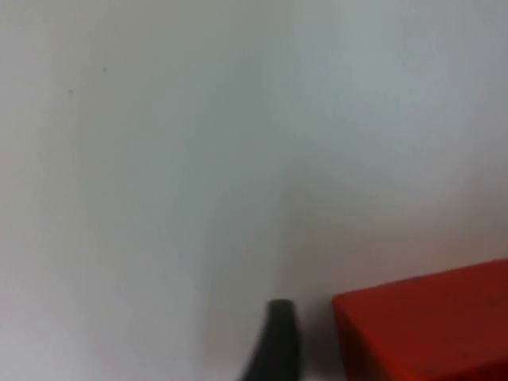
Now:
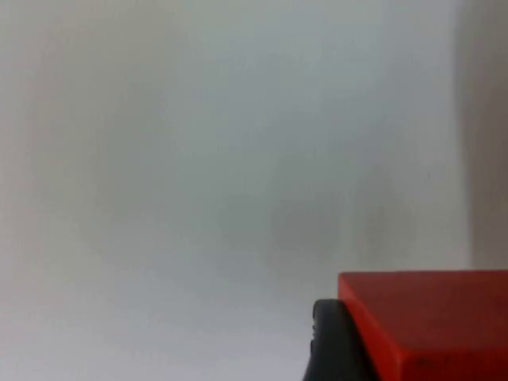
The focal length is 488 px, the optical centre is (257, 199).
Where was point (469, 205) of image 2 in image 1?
out of view
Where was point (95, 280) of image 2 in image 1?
[74, 223]
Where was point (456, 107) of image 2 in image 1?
out of view
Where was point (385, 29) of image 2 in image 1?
out of view
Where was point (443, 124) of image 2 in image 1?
out of view
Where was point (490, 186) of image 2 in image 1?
out of view
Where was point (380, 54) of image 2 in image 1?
out of view
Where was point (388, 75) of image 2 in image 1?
out of view
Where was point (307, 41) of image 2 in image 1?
out of view
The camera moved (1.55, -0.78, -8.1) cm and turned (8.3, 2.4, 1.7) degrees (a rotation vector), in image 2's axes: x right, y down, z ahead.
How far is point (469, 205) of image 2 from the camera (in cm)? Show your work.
Match in image 1: out of view, so can't triangulate
Estimated depth ≈ 22.4 cm
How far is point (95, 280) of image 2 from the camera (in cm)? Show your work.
Match in image 1: (74, 223)
Lens distortion: small
With the camera's turn undone = (74, 223) rotated by (-8.3, -2.4, -1.7) degrees = (48, 302)
Parallax in x = 48 - 95 = -47 px
Pixels from centre = 48 - 257 = -209 px
Depth = (focal length × move right - pixels from centre × move ahead) / parallax = (488 × 1.55 - (-209) × (-8.1)) / (-47) = (756.4 - 1692.9) / (-47) = -936.5 / (-47) = 19.9 cm
